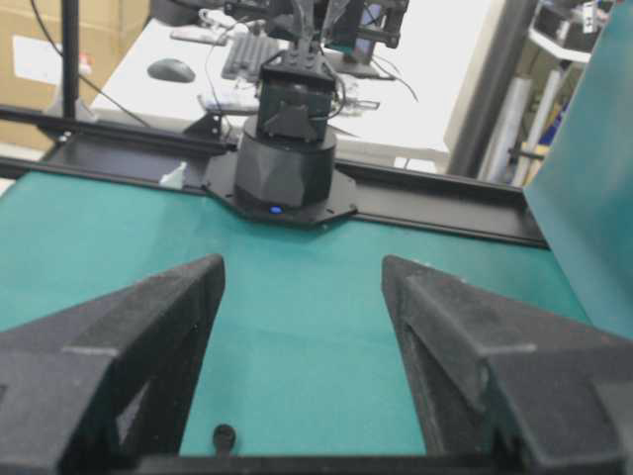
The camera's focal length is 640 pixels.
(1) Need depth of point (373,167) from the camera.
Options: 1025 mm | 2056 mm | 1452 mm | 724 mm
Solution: 1025 mm
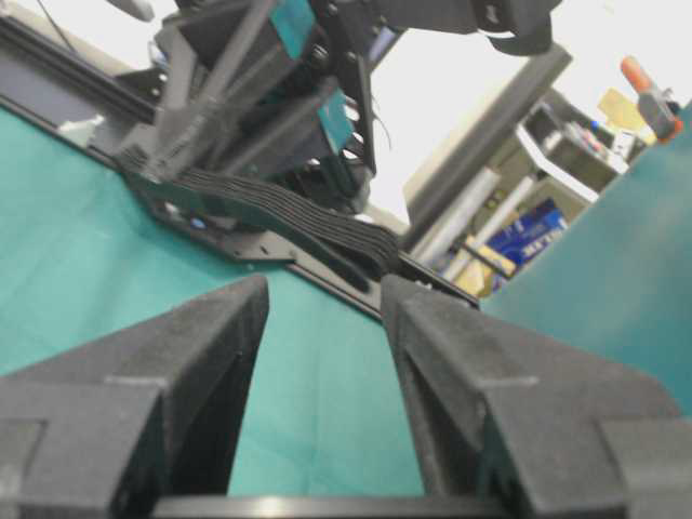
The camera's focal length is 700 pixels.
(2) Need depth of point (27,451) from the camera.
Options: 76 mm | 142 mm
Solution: 76 mm
